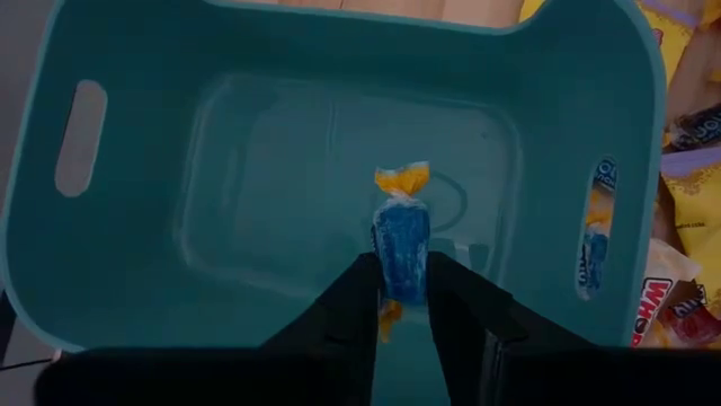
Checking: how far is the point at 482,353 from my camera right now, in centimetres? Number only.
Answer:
6.6
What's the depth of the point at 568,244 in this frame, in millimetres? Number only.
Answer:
133
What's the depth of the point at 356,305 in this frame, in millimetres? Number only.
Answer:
72
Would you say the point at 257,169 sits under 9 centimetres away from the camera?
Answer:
Nope.
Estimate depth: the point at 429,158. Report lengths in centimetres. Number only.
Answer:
18.3
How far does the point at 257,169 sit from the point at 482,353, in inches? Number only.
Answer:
6.2
